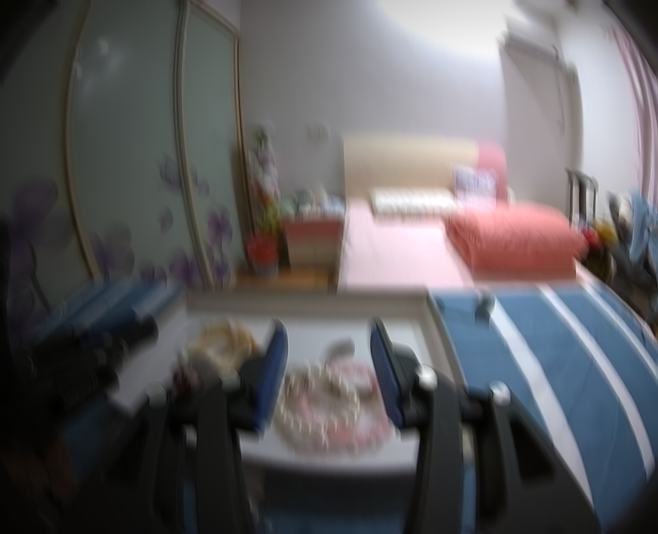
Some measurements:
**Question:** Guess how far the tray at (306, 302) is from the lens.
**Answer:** 30 cm

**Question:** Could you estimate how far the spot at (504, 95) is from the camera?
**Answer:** 144 cm

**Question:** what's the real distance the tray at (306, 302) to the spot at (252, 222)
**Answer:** 204 cm

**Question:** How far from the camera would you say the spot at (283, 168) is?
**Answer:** 200 cm

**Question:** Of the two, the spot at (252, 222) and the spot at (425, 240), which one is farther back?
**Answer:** the spot at (252, 222)

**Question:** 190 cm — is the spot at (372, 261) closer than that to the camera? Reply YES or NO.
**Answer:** YES

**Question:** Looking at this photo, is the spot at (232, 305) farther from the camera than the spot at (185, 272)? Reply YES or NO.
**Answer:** NO

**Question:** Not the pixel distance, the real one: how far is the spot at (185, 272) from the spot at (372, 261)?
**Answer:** 106 cm

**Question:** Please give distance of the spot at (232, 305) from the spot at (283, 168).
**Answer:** 192 cm

